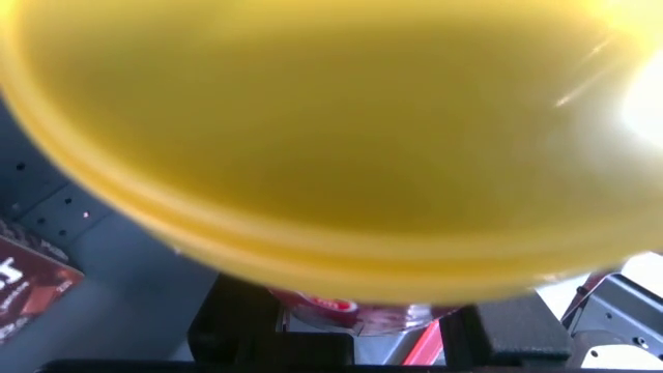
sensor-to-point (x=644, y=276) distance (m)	0.37
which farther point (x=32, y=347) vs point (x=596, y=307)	point (x=596, y=307)
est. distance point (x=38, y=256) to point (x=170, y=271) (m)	0.09
